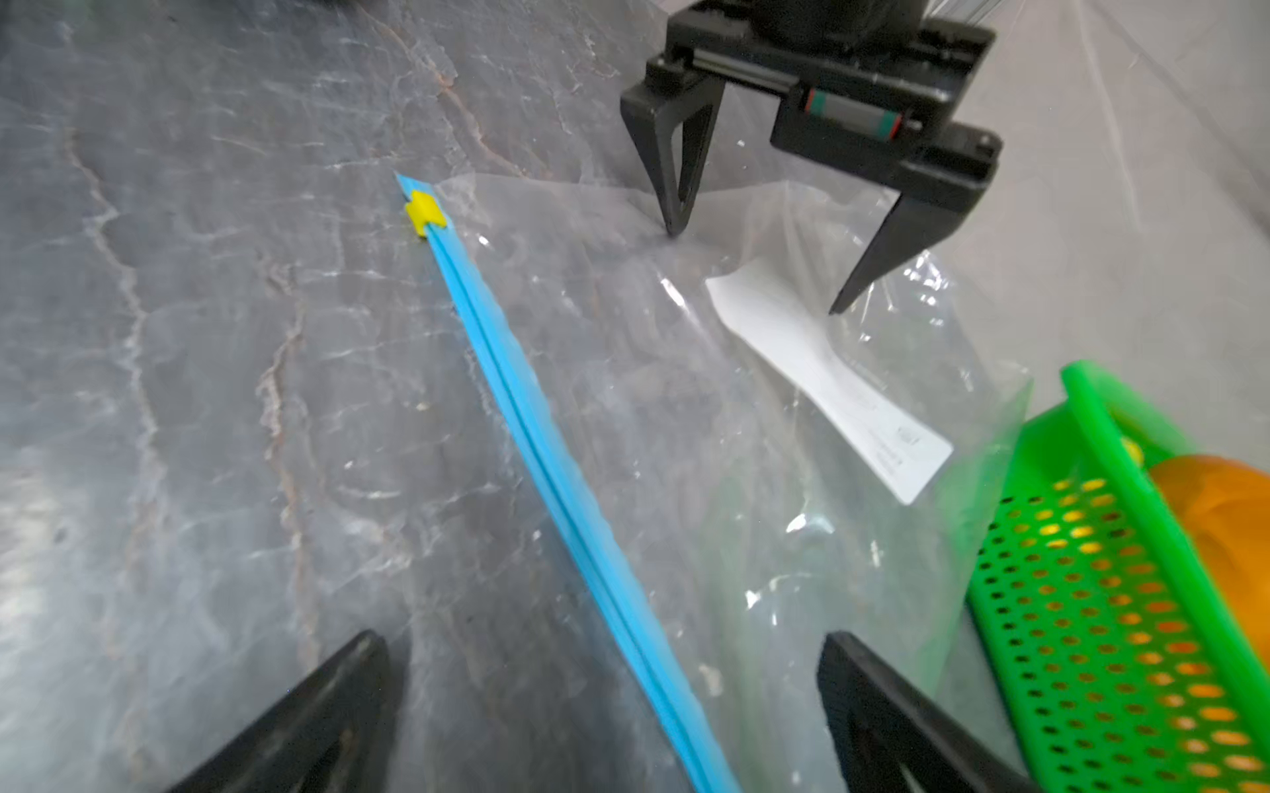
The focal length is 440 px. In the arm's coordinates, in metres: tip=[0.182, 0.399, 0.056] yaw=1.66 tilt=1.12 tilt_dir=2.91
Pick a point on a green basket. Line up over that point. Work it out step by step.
Green basket: pixel (1099, 616)
Spot straight below the gripper: (532, 661)
Error right in the picture ≈ 0.253 m
Error up in the picture ≈ 0.025 m
Picture right, in the arm's axes = (cos(yaw), sin(yaw)) = (cos(1.66), sin(1.66)) = (-0.089, 0.996)
Picture up, in the arm's axes = (-sin(yaw), cos(yaw)) = (-0.996, -0.089)
Move = error right · picture right + error up · picture up = 0.253 · (-0.089, 0.996) + 0.025 · (-0.996, -0.089) = (-0.047, 0.250) m
Target = tip + move = (0.182, 0.399) + (-0.047, 0.250) = (0.135, 0.649) m
Distance to move = √((-0.047)² + 0.250²) = 0.254 m
Already lined up (within 0.02 m)? 0.254 ≥ 0.02, so no
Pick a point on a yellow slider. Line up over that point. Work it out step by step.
Yellow slider: pixel (424, 213)
Spot straight below the gripper: (532, 661)
Error right in the picture ≈ -0.061 m
Error up in the picture ≈ 0.135 m
Picture right, in the arm's axes = (cos(yaw), sin(yaw)) = (cos(1.66), sin(1.66)) = (-0.089, 0.996)
Picture up, in the arm's axes = (-sin(yaw), cos(yaw)) = (-0.996, -0.089)
Move = error right · picture right + error up · picture up = -0.061 · (-0.089, 0.996) + 0.135 · (-0.996, -0.089) = (-0.129, -0.073) m
Target = tip + move = (0.182, 0.399) + (-0.129, -0.073) = (0.053, 0.326) m
Distance to move = √((-0.129)² + (-0.073)²) = 0.148 m
Already lined up (within 0.02 m)? 0.148 ≥ 0.02, so no
